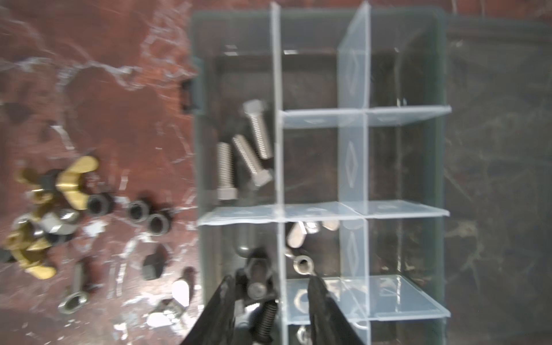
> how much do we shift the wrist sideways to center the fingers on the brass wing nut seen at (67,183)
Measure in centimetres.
Just about 18.9 cm left.
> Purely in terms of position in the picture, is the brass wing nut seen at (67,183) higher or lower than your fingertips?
In the picture, the brass wing nut seen at (67,183) appears higher than the fingertips.
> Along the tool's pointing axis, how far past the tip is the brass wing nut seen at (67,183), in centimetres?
About 9.2 cm along the axis.
